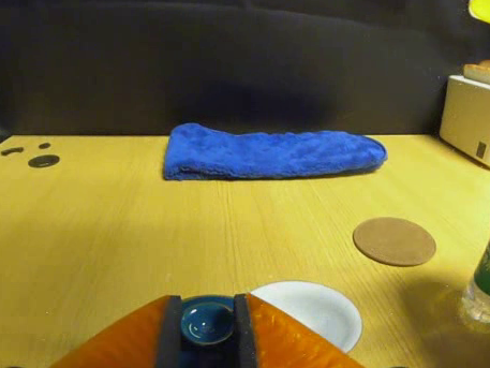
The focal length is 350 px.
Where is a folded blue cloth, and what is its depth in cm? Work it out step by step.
Location: (271, 152)
Endpoints: (165, 151), (386, 151)
Size in the image = 386 − 165 = 221 px
Real size ≈ 36.0 cm
Depth = focal length × real size / size in the image = 350 × 36.0 / 221 = 57.0 cm
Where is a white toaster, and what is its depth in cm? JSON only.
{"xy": [488, 119], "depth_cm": 48.4}
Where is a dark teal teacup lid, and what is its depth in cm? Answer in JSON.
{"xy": [207, 323], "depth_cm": 12.1}
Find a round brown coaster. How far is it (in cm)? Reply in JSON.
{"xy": [392, 243], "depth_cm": 32.2}
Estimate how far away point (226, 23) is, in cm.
55.5
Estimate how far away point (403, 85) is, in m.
0.62
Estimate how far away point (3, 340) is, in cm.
19.4
